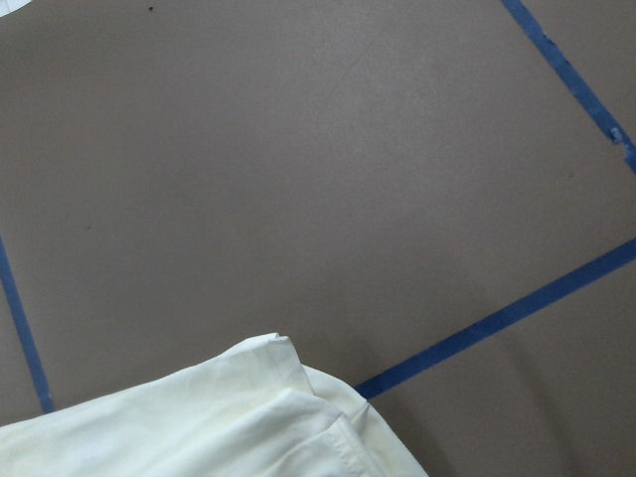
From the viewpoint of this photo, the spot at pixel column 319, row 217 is 0.295 m away.
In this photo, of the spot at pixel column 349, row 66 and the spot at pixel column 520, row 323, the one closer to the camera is the spot at pixel column 520, row 323.
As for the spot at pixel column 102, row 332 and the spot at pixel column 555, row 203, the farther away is the spot at pixel column 102, row 332.
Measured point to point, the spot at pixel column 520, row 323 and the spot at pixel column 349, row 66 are 0.196 m apart.
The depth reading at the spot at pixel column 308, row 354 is 0.279 m.
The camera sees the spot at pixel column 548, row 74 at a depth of 0.280 m.
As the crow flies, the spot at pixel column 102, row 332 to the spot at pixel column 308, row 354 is 0.145 m.
